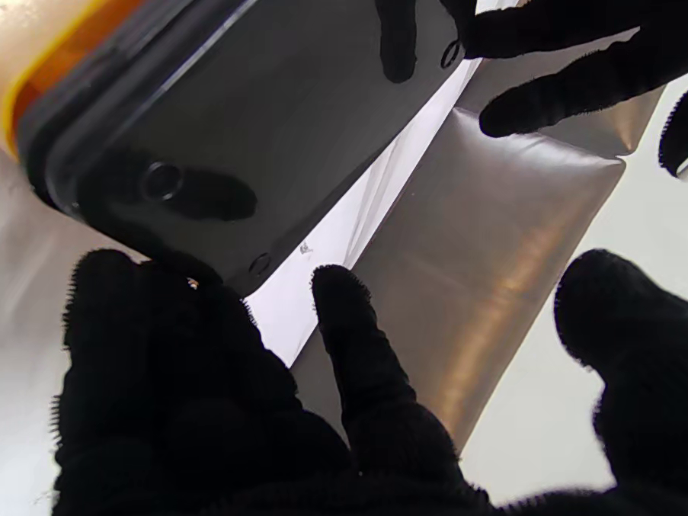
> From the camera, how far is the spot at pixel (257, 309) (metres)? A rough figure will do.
I'd say 0.33 metres.
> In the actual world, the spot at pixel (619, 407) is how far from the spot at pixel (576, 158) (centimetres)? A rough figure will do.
Roughly 44 centimetres.
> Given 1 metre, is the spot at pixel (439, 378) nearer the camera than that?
yep
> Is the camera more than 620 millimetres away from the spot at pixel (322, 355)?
nope
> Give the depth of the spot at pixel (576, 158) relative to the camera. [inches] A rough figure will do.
About 17 inches.
